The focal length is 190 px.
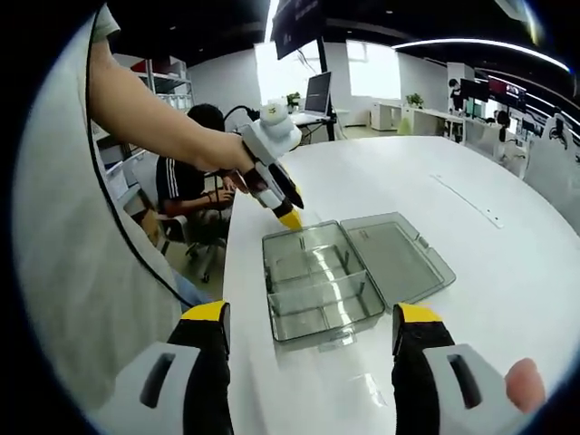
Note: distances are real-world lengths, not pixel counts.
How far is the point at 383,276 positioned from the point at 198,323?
223 millimetres

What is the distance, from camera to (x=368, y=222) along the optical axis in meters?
0.306

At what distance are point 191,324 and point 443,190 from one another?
0.563m

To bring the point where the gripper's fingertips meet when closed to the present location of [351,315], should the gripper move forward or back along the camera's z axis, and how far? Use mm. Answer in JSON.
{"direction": "forward", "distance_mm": 83}

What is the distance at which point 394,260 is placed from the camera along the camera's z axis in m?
0.250

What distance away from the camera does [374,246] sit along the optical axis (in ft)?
0.891

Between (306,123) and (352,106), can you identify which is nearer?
(306,123)

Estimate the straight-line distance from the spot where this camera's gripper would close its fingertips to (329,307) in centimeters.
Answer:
11.4

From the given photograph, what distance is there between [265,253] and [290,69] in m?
4.473

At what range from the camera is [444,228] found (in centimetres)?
30.4

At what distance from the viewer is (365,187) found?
45.8 cm

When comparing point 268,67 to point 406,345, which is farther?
point 268,67

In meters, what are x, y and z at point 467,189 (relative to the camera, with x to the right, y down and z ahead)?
(0.477, -0.090, 0.407)

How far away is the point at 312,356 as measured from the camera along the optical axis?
6.89 inches

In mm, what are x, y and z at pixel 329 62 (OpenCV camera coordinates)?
(581, -3745, 3345)

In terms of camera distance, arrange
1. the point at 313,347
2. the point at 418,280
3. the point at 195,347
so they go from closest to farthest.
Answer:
the point at 195,347 < the point at 313,347 < the point at 418,280

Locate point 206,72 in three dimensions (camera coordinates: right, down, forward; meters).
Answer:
(-2.246, -3.363, 2.941)

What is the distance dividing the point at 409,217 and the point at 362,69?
5001 millimetres

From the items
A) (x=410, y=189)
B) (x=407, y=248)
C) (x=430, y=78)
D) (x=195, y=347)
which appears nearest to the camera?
(x=195, y=347)

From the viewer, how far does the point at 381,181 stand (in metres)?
0.477

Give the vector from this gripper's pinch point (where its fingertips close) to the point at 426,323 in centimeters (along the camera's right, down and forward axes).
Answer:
(5.0, -0.3, -5.6)

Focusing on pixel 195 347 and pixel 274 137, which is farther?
pixel 274 137

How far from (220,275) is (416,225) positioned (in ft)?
4.106

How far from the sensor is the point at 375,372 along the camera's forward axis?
0.481 feet

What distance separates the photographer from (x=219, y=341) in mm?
67

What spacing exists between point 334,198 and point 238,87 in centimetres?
435.4

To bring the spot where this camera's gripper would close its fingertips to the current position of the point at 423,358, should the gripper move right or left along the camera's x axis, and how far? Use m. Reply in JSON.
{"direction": "right", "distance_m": 0.036}
